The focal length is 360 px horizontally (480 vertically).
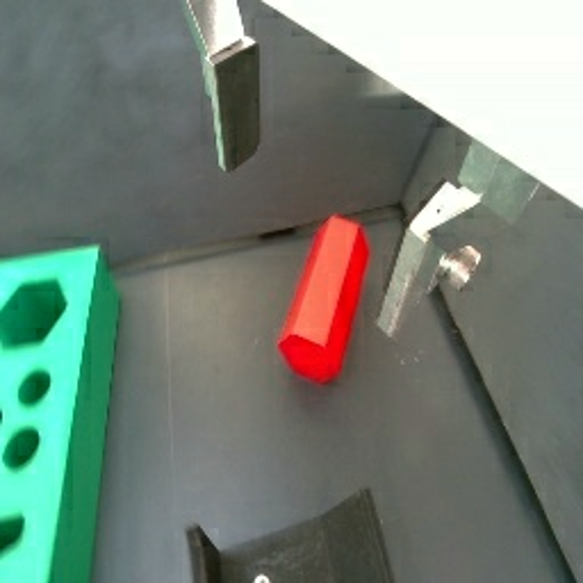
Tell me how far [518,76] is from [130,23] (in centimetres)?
34.4

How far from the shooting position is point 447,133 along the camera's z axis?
35.6 cm

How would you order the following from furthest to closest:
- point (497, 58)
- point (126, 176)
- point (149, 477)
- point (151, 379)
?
point (126, 176), point (151, 379), point (149, 477), point (497, 58)

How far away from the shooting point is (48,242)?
33.2 centimetres

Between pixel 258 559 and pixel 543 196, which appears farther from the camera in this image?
pixel 543 196

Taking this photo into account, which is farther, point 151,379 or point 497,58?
point 151,379

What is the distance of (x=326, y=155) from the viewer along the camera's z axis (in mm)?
357

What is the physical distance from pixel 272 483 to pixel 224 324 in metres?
0.113

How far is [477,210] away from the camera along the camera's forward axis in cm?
9.1

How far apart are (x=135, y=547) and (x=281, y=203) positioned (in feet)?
0.819

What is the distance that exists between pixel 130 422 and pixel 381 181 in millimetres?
290

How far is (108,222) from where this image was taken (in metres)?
0.337

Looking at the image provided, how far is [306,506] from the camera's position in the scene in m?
0.252

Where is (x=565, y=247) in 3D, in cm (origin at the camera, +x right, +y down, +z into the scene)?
(21.0, -2.6, 26.3)

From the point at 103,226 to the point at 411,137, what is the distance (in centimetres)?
31.3

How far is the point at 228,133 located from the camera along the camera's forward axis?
0.145 meters

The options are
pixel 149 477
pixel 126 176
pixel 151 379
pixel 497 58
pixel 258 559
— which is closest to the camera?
pixel 497 58

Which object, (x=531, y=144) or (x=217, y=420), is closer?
(x=531, y=144)

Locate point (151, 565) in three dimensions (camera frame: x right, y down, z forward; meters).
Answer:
(-0.089, 0.136, 0.236)

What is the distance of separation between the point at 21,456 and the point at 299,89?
12.45 inches

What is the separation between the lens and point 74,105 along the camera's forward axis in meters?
0.318

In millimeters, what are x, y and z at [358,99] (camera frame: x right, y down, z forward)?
(73, -145, 352)

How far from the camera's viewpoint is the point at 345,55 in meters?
0.344
